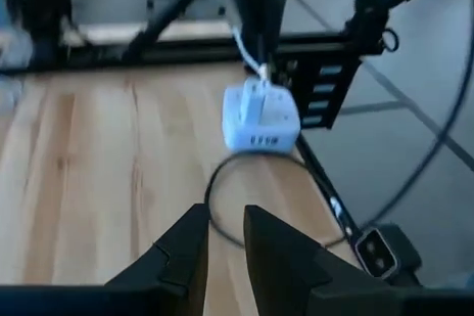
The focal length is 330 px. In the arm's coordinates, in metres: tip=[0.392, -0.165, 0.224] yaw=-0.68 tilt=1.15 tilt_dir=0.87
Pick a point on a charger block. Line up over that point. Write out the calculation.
Charger block: pixel (261, 119)
Spot straight below the gripper: below the picture
Error right in the picture ≈ 0.083 m
Error up in the picture ≈ 0.293 m
Picture right, in the arm's axes = (cos(yaw), sin(yaw)) = (cos(-0.68), sin(-0.68)) = (0.778, -0.629)
Picture up, in the arm's axes = (-sin(yaw), cos(yaw)) = (0.629, 0.778)
Move = error right × picture right + error up × picture up = 0.083 × (0.778, -0.629) + 0.293 × (0.629, 0.778) = (0.249, 0.176) m
Target = tip + move = (0.392, -0.165) + (0.249, 0.176) = (0.641, 0.011) m
Length of the move = √(0.249² + 0.176²) = 0.305 m
Lined up already (within 0.02 m)? 0.305 ≥ 0.02, so no
